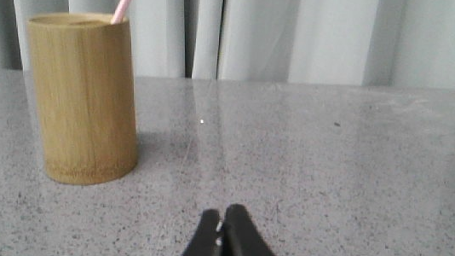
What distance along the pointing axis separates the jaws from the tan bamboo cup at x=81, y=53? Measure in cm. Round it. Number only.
21
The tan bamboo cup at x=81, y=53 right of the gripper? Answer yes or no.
no
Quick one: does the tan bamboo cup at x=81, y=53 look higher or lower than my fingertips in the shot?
higher
